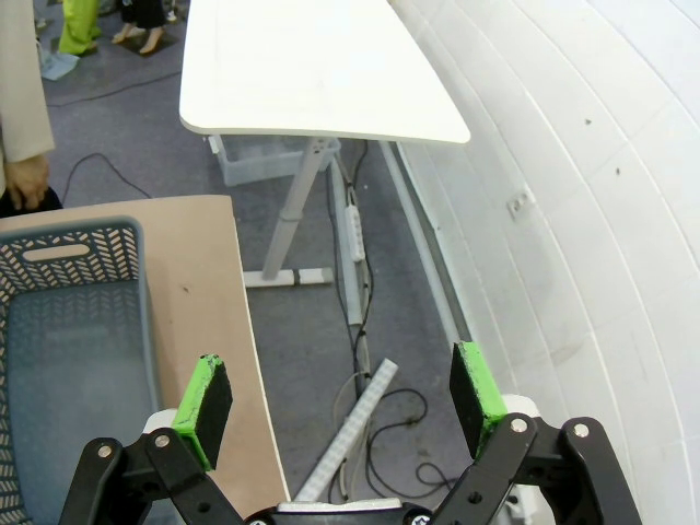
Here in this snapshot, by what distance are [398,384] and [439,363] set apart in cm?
20.5

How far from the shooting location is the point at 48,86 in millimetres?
1522

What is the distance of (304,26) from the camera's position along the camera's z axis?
2.682 ft

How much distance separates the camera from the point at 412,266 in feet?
5.65

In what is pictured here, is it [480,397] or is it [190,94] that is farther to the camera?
[190,94]

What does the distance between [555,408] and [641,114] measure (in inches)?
38.18

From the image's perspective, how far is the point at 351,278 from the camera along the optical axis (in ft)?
5.20

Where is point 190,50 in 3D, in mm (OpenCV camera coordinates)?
(-319, -443, 664)

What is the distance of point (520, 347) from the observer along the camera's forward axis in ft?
4.38

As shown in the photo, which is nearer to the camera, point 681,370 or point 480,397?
point 480,397

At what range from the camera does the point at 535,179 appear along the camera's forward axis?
3.927ft

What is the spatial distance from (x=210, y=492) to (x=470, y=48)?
168.2 centimetres

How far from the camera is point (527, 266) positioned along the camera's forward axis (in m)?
1.28

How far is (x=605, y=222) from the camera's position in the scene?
969 millimetres

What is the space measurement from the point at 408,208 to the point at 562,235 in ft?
2.77

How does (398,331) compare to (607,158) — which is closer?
(607,158)

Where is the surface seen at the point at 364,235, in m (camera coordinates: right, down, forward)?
(0.062, -0.160, 1.714)

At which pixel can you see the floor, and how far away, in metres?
(372,428), 1.349 metres
